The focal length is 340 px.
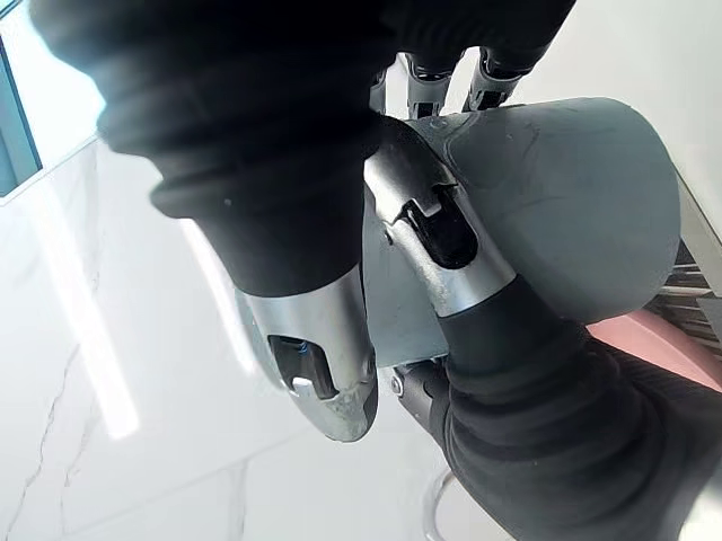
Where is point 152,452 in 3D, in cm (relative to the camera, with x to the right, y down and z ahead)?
(-37.5, 31.8, 63.8)

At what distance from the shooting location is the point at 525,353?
8.7 centimetres

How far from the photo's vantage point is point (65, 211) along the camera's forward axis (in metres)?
0.692

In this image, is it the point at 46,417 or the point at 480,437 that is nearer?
the point at 480,437

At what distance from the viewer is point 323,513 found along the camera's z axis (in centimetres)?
59.5

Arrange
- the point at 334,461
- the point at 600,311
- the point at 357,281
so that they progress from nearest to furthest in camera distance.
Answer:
the point at 357,281, the point at 600,311, the point at 334,461

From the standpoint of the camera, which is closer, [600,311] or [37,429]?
[600,311]

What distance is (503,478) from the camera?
9.5cm

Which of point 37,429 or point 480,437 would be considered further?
point 37,429

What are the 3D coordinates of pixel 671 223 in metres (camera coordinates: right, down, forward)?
(0.097, -0.018, 0.103)

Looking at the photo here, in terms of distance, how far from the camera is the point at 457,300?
0.084 m

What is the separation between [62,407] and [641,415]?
35.54 inches

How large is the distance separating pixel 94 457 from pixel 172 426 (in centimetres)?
18.6

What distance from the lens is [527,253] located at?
96 millimetres

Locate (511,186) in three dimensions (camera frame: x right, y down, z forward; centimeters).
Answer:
(4.4, -2.7, 9.5)

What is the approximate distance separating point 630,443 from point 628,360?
0.106 feet

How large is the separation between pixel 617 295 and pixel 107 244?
31.69 inches

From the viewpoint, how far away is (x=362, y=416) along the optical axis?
0.087m

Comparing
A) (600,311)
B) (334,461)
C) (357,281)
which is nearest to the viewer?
(357,281)

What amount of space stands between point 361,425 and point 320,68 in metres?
0.079

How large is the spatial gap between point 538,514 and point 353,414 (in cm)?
6.0

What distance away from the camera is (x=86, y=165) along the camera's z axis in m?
0.689

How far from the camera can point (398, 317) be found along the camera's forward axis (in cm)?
9.5
